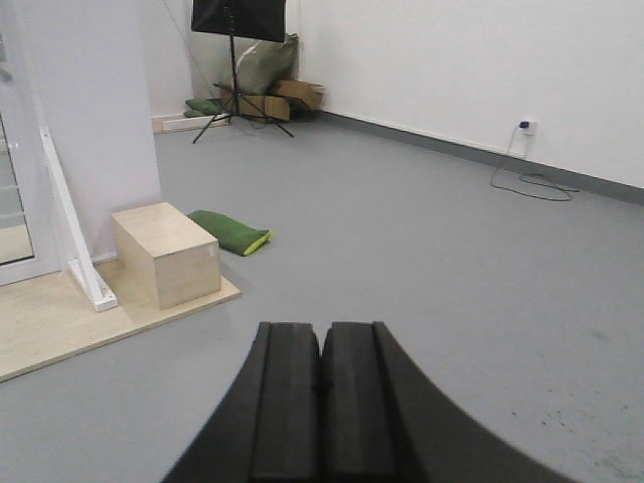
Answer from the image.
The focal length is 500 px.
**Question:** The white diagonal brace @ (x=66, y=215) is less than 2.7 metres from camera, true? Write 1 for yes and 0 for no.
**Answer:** 1

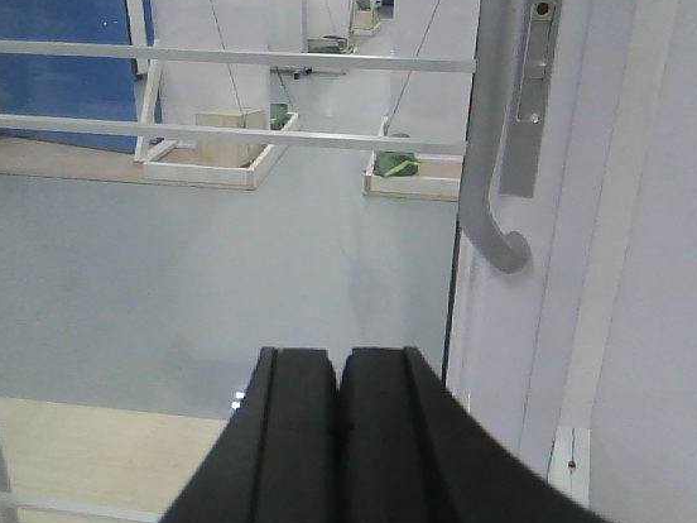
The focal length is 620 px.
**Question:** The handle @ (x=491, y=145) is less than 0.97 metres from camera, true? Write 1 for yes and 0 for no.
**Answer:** 1

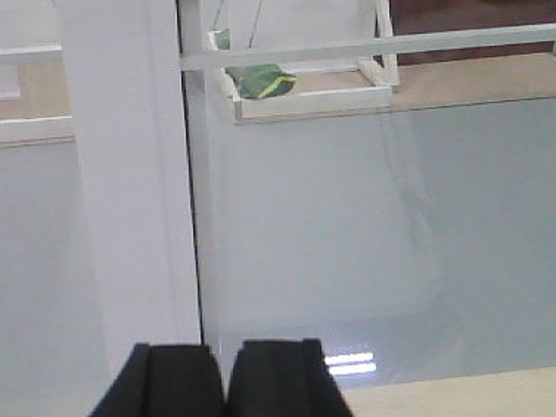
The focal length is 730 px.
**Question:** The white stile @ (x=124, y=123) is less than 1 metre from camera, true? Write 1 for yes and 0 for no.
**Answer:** 1

